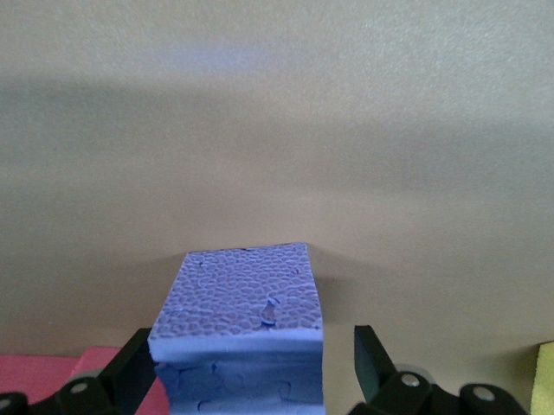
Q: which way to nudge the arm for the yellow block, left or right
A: right
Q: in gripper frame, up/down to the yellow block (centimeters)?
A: 4.7cm down
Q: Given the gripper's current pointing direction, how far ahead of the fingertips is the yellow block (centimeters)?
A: 2.7cm
